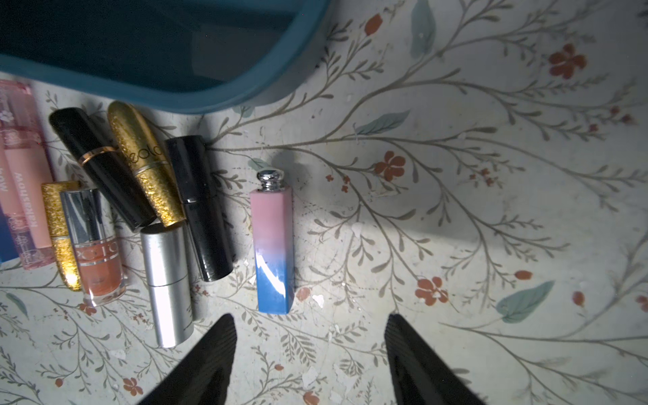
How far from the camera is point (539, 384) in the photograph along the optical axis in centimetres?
13.9

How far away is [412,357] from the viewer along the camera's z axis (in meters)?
0.072

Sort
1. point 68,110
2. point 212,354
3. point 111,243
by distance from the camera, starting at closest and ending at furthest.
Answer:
point 212,354 → point 68,110 → point 111,243

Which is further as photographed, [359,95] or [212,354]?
[359,95]

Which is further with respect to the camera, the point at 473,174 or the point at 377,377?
the point at 377,377

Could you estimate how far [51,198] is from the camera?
5.84 inches

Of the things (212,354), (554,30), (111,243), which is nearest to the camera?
(212,354)

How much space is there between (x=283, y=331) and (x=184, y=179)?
114 mm

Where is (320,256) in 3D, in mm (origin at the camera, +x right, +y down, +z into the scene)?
(4, 34, 145)

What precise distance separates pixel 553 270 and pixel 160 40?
0.251 metres

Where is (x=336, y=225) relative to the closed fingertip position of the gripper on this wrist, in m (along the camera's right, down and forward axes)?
(0.013, -0.035, 0.044)

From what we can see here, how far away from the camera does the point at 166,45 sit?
0.129 meters

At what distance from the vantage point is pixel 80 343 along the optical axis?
191 millimetres

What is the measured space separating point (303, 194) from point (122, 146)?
10.8 cm

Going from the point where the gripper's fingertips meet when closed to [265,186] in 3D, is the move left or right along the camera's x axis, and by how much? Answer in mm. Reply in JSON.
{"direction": "left", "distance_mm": 27}

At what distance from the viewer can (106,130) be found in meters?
0.151

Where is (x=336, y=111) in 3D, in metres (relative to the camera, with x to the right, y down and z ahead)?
(0.013, -0.045, 0.127)

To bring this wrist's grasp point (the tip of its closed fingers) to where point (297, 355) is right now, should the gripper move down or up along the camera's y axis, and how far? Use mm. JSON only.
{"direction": "down", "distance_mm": 53}

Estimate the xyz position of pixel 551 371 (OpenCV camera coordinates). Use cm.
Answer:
(14.3, 9.7, 13.6)

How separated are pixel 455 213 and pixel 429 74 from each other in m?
0.071

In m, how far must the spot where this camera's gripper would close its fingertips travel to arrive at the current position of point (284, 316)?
0.070

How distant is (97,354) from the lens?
19.1 cm

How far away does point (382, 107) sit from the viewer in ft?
0.404

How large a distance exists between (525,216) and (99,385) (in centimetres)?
34.2

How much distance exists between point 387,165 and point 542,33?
89 millimetres

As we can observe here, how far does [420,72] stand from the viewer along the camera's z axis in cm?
11.7
